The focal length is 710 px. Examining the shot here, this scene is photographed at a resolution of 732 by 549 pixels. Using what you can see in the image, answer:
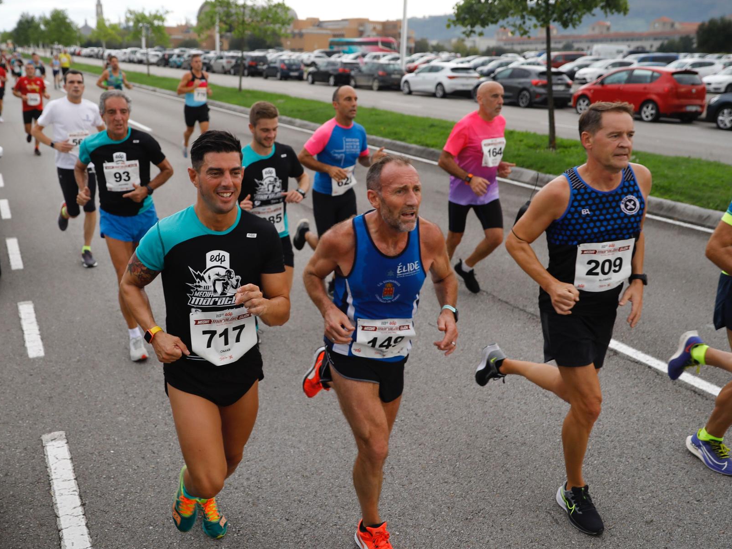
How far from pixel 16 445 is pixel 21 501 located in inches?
25.9

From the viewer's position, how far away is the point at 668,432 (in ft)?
14.7

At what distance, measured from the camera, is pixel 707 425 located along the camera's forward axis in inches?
163

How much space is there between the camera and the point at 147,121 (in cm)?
2197

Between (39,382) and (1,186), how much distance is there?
28.3 ft

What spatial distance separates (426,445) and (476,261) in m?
3.11

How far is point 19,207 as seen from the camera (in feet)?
36.3

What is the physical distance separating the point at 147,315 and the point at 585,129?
7.55 feet

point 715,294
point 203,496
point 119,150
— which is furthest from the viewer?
point 715,294

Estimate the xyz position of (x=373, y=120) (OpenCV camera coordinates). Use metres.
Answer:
(0.22, -4.35, 20.20)

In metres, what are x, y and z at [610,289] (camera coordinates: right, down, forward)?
(1.25, 0.07, 3.60)

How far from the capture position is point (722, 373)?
17.6ft

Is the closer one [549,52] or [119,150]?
[119,150]

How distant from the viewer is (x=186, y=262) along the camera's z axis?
121 inches

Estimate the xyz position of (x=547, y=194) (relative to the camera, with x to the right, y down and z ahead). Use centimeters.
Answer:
(91, -40, 353)

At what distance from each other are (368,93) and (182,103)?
9.24 meters

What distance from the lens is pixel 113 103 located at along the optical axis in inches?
223

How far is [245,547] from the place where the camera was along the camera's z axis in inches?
136

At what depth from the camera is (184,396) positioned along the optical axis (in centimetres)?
317

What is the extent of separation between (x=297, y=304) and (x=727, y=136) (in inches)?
646

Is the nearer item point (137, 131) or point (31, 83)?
point (137, 131)

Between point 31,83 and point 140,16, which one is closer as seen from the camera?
point 31,83

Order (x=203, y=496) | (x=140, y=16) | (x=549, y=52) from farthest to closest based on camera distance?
(x=140, y=16), (x=549, y=52), (x=203, y=496)
